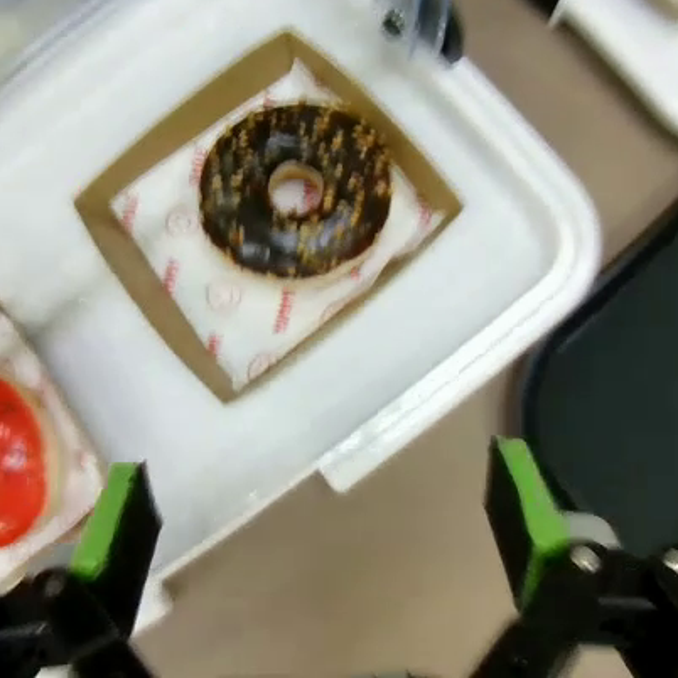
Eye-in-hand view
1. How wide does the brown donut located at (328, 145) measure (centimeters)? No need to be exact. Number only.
9
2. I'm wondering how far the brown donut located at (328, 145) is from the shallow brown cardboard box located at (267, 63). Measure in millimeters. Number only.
61
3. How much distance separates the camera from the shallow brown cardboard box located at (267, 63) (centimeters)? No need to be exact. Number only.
30
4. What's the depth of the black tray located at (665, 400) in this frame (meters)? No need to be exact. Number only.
0.27
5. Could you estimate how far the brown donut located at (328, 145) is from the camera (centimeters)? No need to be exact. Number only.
28
